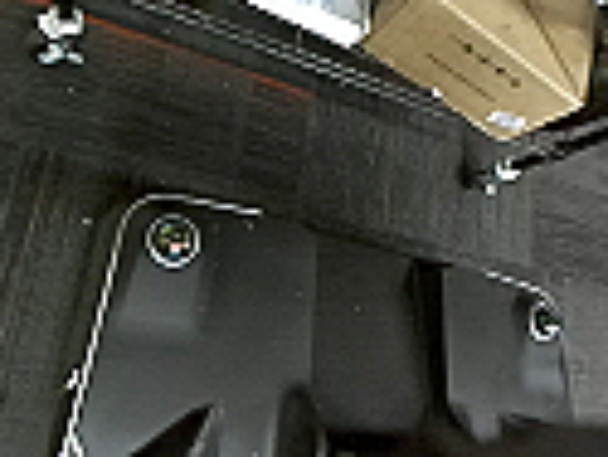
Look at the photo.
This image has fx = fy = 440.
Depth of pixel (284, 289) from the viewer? Roughly 0.492 m.
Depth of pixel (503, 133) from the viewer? Roughly 0.762 m.
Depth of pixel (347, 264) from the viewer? Roughly 0.582 m.
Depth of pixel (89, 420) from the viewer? Roughly 0.369 m.
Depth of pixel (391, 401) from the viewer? Roughly 0.536 m.
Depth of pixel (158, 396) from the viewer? Roughly 0.398 m.
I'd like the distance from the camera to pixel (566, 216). Roughly 1.156 m.
